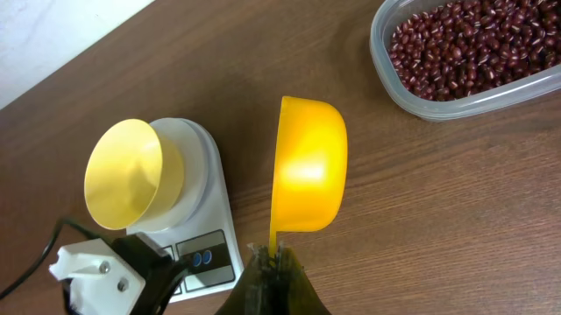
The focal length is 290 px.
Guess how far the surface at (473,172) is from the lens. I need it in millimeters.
around 242 mm
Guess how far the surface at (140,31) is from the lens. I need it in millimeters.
around 492 mm
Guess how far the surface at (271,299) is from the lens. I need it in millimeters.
around 73 mm
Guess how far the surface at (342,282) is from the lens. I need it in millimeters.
around 266 mm
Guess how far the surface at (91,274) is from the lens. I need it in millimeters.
around 194 mm
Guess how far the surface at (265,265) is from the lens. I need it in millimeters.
around 79 mm
